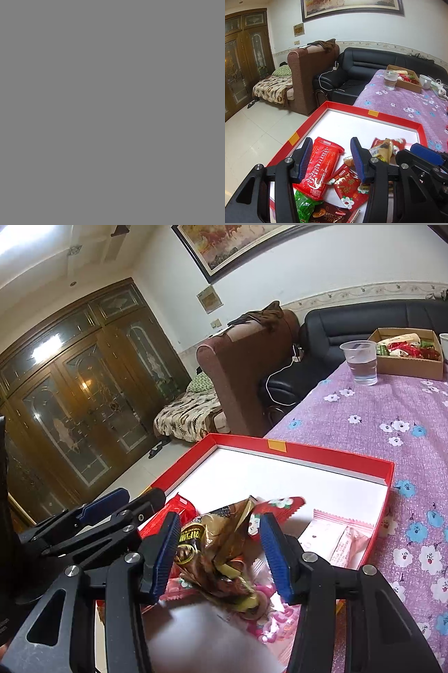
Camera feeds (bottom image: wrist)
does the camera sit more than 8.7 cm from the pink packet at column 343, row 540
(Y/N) Y
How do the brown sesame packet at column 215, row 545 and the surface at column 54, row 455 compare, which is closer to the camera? the brown sesame packet at column 215, row 545
